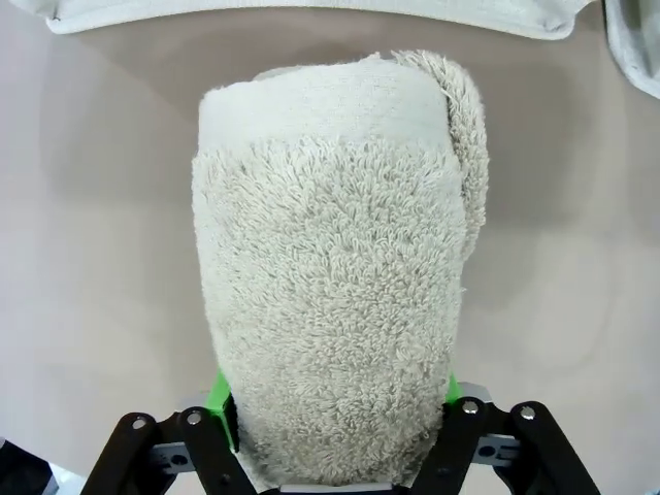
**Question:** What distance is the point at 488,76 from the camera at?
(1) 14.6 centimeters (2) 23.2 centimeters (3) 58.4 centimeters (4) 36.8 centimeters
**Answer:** (1) 14.6 centimeters

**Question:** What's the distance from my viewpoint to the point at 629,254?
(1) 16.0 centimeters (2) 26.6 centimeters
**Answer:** (1) 16.0 centimeters

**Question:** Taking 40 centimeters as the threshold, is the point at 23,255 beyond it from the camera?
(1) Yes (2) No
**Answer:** (2) No

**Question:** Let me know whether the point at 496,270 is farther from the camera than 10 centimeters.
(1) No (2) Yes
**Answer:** (2) Yes

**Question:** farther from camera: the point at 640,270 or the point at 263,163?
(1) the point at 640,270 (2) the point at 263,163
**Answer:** (1) the point at 640,270

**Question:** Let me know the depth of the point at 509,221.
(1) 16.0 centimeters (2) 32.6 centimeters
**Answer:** (1) 16.0 centimeters

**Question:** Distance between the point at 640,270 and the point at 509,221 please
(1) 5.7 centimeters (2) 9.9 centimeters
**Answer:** (2) 9.9 centimeters

